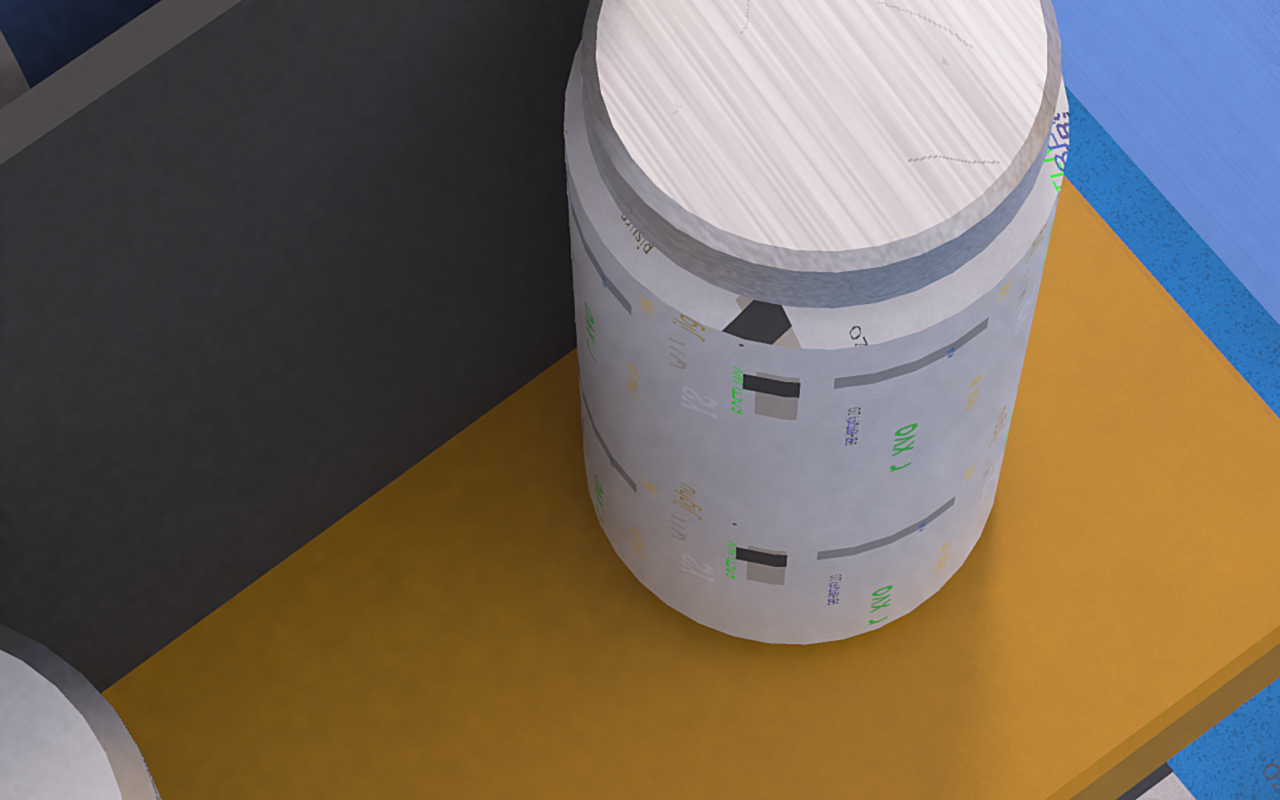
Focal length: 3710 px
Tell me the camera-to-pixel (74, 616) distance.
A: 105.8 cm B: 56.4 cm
B
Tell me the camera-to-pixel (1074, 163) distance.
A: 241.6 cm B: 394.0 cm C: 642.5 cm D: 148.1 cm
D
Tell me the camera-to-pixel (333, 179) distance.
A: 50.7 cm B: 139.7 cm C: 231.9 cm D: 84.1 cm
A
